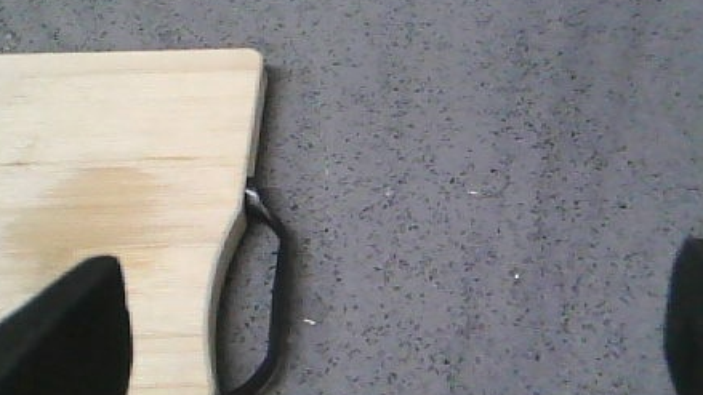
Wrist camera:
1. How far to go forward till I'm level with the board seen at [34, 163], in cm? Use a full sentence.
Counting only the direction the gripper points, the board seen at [34, 163] is ahead of the jaw tips by 22.2 centimetres.
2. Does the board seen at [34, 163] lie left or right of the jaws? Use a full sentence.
Compared with the jaws, the board seen at [34, 163] is off to the left.
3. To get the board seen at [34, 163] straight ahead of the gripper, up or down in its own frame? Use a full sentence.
In the end effector's frame, pointing straight at the board seen at [34, 163] requires the gripper to move down.
